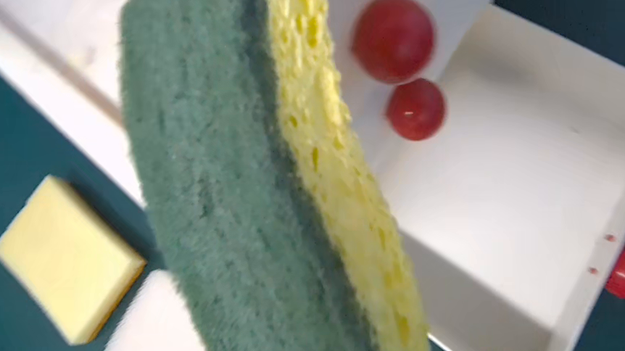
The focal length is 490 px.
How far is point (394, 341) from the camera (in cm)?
9.0
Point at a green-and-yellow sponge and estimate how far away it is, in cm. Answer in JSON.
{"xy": [272, 222], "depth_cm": 9.1}
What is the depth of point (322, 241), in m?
0.09
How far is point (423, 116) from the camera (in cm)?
24.8
